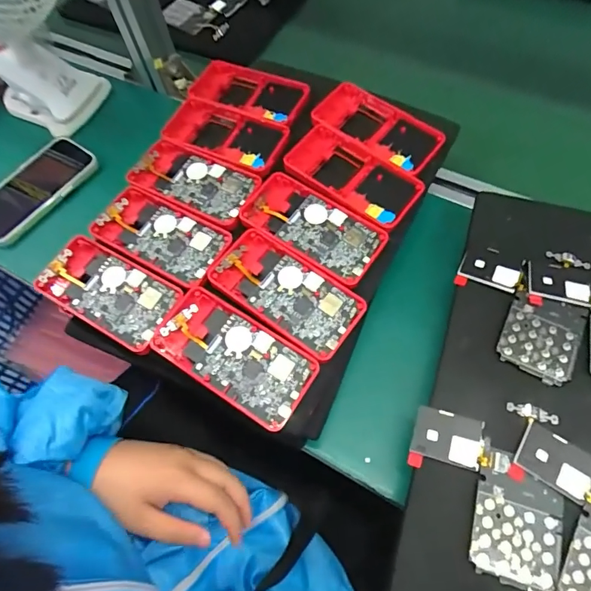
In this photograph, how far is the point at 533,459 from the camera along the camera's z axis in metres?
0.298

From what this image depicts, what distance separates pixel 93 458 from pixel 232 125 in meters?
0.341

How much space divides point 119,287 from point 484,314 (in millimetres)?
303

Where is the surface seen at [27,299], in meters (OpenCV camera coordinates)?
(-0.653, 0.009, 1.051)

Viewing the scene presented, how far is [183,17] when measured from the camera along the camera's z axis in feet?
1.951

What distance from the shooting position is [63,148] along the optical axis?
1051 millimetres

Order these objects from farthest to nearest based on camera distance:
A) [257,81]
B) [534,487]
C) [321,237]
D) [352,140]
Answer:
[257,81] → [352,140] → [321,237] → [534,487]

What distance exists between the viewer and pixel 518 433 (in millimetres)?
310

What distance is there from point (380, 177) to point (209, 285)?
0.184 m

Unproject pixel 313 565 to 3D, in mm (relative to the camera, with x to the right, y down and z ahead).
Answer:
(19, 289, 462)

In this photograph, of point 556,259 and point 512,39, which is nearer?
point 556,259

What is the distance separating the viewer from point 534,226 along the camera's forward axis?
0.386 metres

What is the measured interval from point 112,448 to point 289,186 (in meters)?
0.279

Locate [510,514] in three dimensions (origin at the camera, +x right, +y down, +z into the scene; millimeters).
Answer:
(143, 145, 287)

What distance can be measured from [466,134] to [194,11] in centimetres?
40.3

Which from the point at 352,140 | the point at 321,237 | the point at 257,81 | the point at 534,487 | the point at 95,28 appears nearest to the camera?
the point at 534,487

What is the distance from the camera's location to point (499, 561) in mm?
275

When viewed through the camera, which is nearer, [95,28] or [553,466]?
[553,466]

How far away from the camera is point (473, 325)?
35.2 centimetres

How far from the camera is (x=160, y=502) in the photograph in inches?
13.78

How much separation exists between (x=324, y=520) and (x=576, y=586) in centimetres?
26.2

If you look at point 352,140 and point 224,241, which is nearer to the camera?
point 224,241

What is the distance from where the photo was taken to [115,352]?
0.384 metres
